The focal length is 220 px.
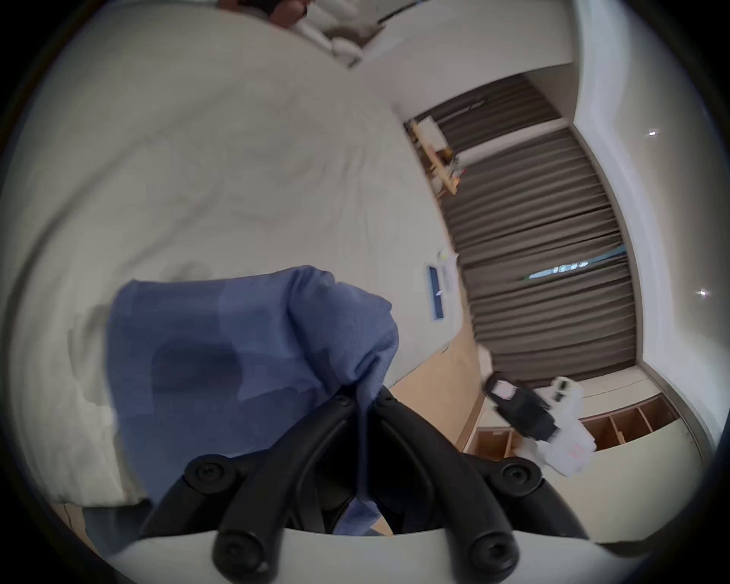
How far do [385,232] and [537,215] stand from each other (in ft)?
9.31

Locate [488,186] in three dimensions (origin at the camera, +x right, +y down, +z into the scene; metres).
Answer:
(1.677, -1.450, 2.403)

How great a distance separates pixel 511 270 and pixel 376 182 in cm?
267.0

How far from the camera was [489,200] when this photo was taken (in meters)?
2.42

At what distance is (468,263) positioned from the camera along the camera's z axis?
2702mm

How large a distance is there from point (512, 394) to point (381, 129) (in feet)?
2.66

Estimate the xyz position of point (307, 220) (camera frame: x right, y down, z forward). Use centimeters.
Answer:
(-7.8, -9.8, 27.4)

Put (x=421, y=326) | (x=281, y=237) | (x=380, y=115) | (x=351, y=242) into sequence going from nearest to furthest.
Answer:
(x=281, y=237) < (x=351, y=242) < (x=421, y=326) < (x=380, y=115)

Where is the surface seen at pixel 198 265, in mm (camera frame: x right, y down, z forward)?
(-152, -25, 158)

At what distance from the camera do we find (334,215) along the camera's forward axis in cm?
31.9

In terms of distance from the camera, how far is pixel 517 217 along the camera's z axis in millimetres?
2230

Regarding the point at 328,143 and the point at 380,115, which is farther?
the point at 380,115

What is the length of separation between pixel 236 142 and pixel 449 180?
1922 millimetres

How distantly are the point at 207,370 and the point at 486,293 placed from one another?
9.925 feet

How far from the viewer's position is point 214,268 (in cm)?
17.0

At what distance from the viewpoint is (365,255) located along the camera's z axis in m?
0.36

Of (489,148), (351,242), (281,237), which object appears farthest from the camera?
(489,148)

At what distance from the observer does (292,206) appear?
0.26 metres

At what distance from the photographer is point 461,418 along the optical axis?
6.904ft

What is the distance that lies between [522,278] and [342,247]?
2.86 meters

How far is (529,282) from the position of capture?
7.387ft

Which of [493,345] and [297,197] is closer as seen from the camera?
[297,197]
